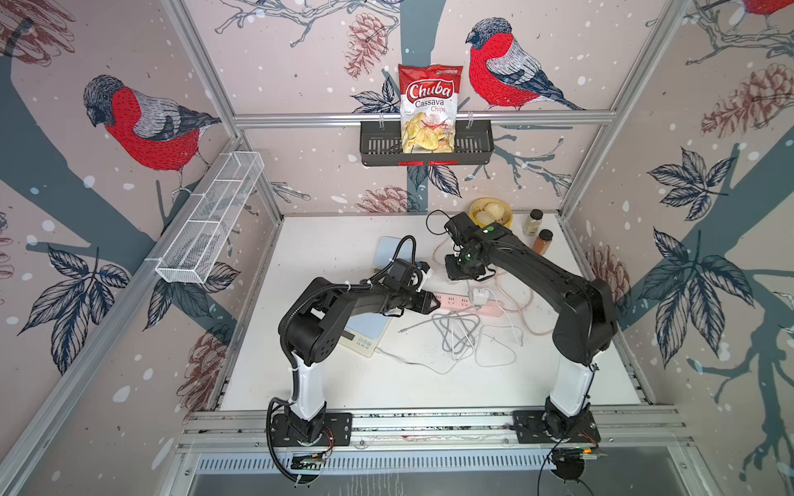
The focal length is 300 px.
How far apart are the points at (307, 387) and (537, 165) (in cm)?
104.9
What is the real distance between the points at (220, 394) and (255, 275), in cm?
41.2
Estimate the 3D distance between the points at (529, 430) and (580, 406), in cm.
18.3
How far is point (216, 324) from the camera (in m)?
0.89
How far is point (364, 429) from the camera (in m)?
0.76
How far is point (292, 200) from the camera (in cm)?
122.9
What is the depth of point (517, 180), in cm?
118.8
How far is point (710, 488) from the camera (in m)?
0.68
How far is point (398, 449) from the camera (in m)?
0.72
